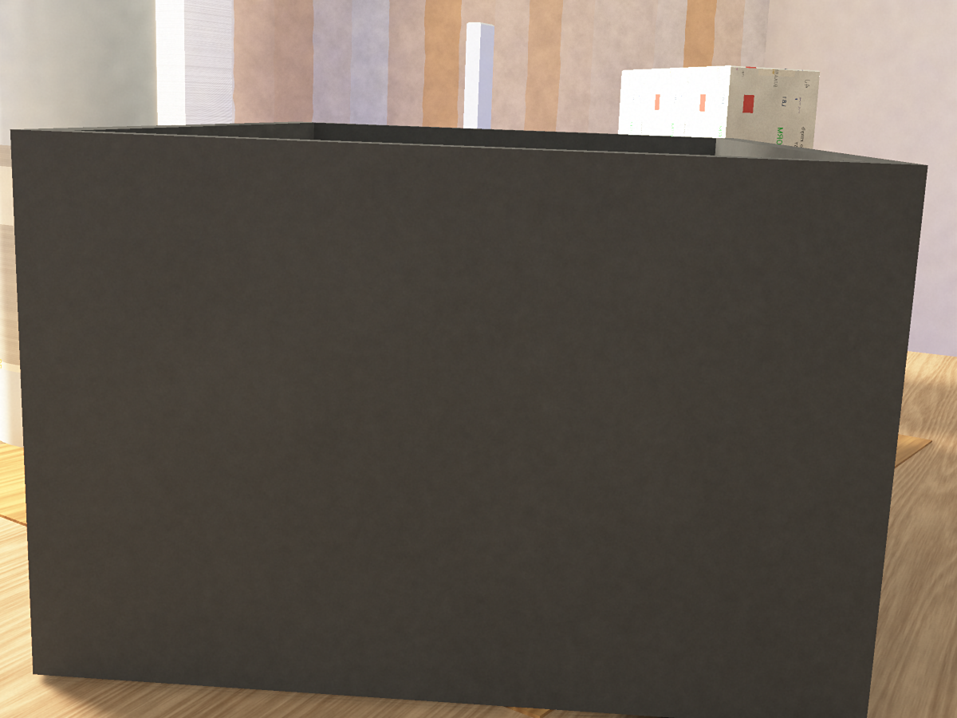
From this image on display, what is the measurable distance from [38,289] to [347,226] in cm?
9.5

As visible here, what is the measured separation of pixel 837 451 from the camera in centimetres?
34.9

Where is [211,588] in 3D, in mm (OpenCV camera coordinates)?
(-82, 71, 371)

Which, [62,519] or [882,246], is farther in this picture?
[62,519]

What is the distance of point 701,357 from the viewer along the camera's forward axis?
0.346 m

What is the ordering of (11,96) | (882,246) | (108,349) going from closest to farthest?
(882,246) → (108,349) → (11,96)

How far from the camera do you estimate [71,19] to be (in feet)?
1.907

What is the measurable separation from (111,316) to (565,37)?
4195mm

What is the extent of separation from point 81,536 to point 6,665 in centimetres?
5.7

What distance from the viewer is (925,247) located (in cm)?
402.1

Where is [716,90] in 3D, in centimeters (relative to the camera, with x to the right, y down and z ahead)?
(14.4, -16.3, 72.8)

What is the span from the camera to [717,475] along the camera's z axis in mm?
353

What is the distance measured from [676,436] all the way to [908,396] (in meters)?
0.533

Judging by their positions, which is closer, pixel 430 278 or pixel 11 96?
pixel 430 278

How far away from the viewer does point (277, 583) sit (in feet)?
1.211

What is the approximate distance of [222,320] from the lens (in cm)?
35.4

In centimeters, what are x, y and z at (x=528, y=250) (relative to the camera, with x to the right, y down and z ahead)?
(1.4, -3.1, 34.3)

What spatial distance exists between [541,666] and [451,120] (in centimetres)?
399.5

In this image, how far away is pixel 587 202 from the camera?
339 mm

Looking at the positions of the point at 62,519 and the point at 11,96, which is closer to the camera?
the point at 62,519

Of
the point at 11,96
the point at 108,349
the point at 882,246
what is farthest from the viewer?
the point at 11,96

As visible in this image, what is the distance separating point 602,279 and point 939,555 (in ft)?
0.869

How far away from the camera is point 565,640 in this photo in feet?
1.202
